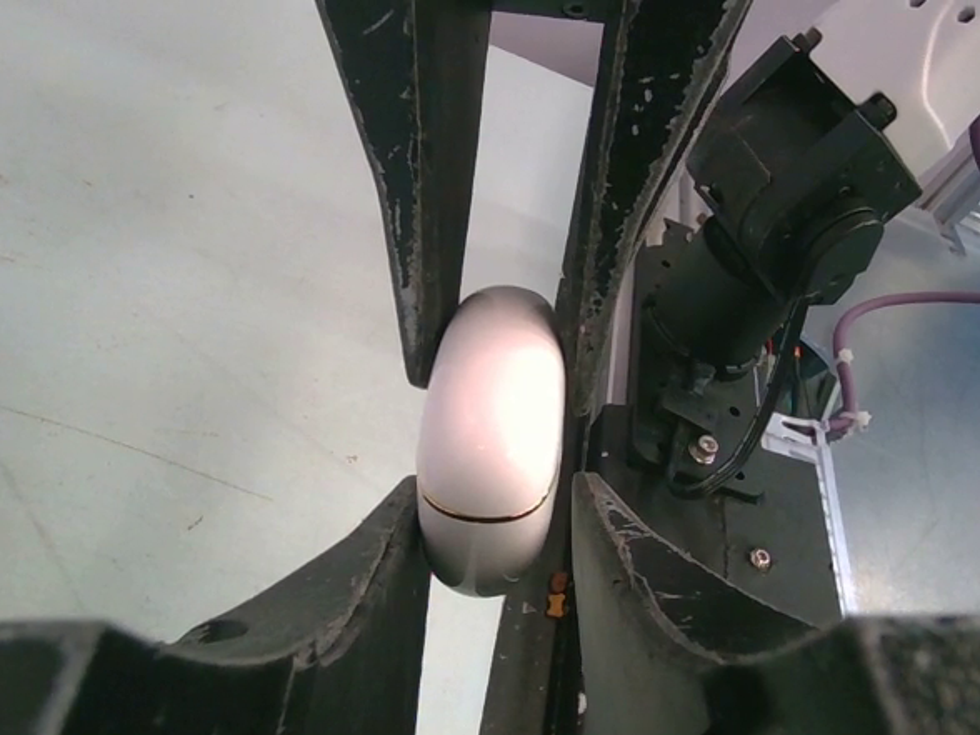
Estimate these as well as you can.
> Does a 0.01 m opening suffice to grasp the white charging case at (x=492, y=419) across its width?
no
